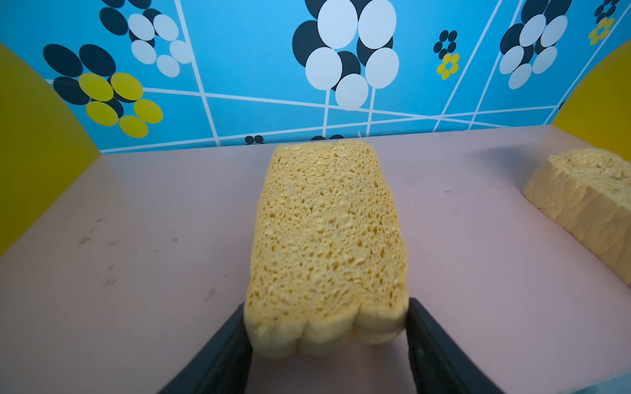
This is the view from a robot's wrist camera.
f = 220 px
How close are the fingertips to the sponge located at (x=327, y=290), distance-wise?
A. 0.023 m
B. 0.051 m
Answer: A
